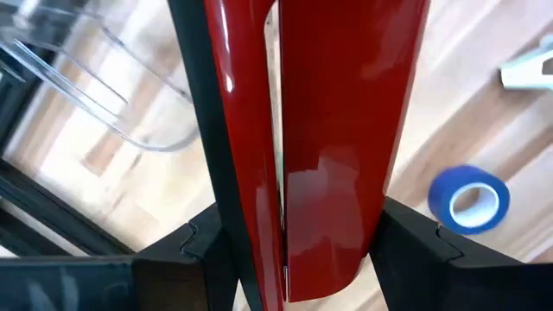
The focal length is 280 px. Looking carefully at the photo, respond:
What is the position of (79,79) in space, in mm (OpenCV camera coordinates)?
(-191, -75, 266)

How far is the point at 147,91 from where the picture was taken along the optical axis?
10.43 inches

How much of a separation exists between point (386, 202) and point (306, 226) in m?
0.033

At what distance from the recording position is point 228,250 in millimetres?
79

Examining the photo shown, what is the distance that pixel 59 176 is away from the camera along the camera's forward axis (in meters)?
0.295

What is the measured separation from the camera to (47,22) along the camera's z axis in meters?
0.244

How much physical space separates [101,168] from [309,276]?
282 millimetres

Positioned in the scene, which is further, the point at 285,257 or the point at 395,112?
the point at 285,257

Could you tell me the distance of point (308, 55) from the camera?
0.172 ft

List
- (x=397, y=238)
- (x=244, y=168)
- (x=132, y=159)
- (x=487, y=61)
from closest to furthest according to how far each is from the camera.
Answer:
(x=244, y=168)
(x=397, y=238)
(x=487, y=61)
(x=132, y=159)

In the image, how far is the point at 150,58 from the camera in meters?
0.257

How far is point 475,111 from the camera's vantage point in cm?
25.2

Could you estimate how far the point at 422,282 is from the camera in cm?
6.8

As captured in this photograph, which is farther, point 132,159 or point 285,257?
point 132,159

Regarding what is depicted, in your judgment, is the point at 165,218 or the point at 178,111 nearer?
the point at 178,111

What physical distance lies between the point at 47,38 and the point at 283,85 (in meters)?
0.301

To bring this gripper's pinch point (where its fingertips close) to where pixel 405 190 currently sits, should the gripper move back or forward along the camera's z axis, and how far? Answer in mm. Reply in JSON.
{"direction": "forward", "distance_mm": 166}

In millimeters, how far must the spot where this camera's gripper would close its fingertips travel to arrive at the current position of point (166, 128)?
209

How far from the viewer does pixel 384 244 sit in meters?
0.086

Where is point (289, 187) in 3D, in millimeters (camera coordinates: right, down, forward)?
(3, 7, 67)

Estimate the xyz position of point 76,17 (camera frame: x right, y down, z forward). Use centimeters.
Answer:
(-18.3, -12.7, 25.0)

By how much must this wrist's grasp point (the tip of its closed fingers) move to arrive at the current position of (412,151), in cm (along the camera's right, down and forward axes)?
(11.8, -2.5, 15.5)

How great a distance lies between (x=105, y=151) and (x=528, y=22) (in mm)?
403

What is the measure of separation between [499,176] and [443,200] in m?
0.067

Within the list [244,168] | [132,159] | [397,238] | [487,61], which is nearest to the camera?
[244,168]

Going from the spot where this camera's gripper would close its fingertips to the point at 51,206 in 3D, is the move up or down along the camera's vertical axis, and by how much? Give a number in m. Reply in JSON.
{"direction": "down", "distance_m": 0.032}

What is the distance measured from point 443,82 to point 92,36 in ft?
1.054
